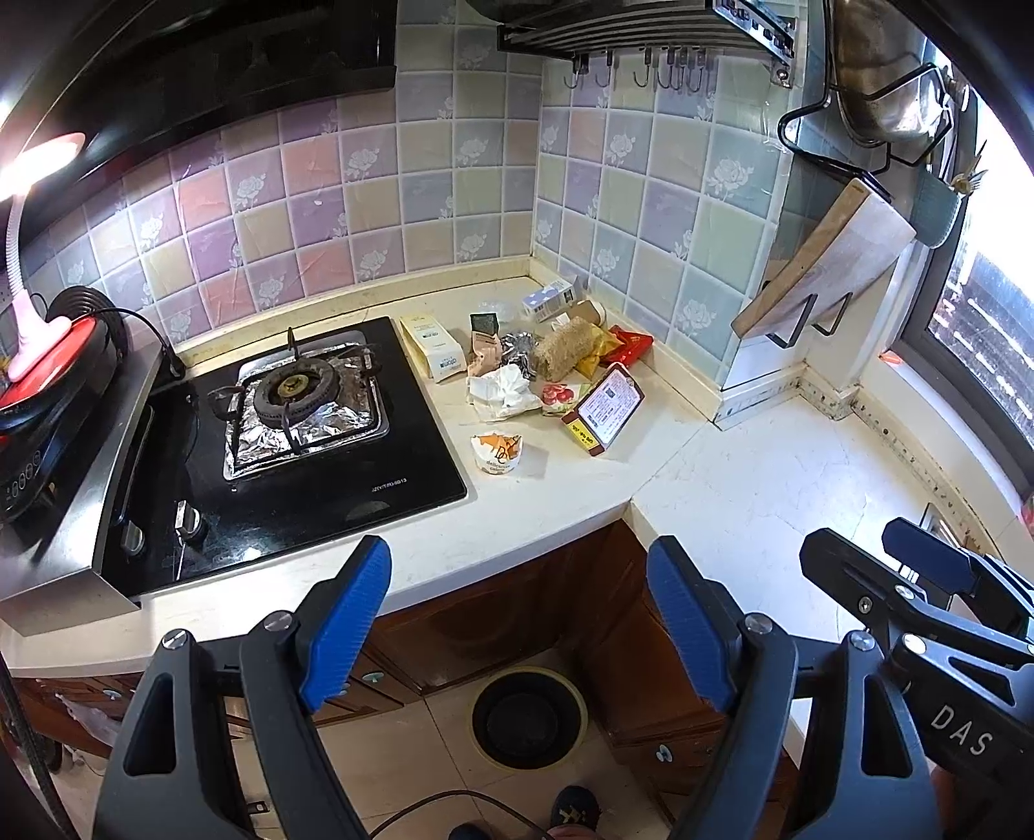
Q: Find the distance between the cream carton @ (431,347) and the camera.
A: 52.0 centimeters.
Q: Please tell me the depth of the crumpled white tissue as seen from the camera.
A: 47.5 centimeters.
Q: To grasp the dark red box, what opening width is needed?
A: 5.8 centimeters.
